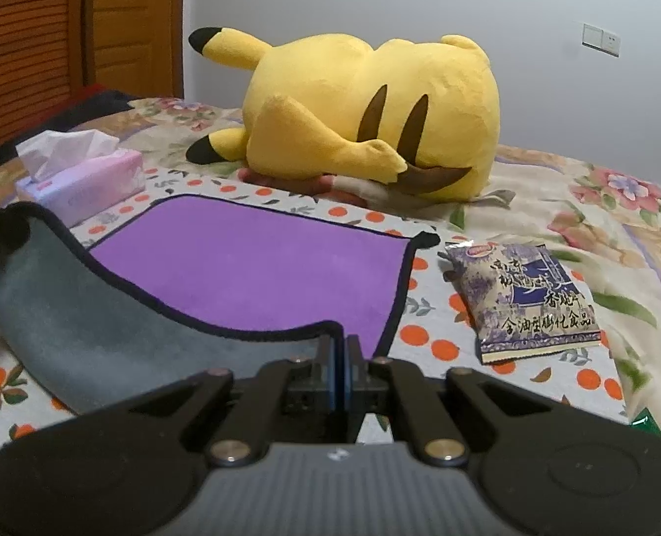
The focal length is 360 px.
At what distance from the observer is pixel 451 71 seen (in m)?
0.39

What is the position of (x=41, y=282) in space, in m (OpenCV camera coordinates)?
(-0.187, 0.011, 0.182)

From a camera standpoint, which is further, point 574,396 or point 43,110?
point 43,110

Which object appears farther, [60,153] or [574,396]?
[60,153]

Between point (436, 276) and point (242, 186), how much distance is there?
0.28 m

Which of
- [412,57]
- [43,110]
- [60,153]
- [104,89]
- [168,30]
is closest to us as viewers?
[60,153]

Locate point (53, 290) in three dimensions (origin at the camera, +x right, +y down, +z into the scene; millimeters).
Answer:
(-177, 16, 183)

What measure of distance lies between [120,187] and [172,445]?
1.429ft

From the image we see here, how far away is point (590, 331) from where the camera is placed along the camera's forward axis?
0.24m

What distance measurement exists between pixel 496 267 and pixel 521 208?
0.924 feet

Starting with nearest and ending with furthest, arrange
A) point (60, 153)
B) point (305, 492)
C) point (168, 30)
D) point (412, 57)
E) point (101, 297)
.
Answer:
1. point (305, 492)
2. point (101, 297)
3. point (60, 153)
4. point (412, 57)
5. point (168, 30)

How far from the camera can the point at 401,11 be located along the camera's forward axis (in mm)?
1201

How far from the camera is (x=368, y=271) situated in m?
0.31

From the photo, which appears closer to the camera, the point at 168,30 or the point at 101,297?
the point at 101,297

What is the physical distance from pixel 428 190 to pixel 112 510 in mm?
460

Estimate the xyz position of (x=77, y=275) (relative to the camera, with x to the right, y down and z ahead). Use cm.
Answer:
(-16.2, 0.6, 19.2)

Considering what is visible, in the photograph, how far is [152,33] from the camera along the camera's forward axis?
1370 millimetres

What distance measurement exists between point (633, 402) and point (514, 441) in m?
0.26

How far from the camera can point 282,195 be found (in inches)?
17.19

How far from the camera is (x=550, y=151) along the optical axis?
49.70 inches

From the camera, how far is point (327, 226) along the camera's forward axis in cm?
36.7

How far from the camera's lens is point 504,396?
2.88 inches

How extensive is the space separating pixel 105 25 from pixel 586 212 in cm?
182.8
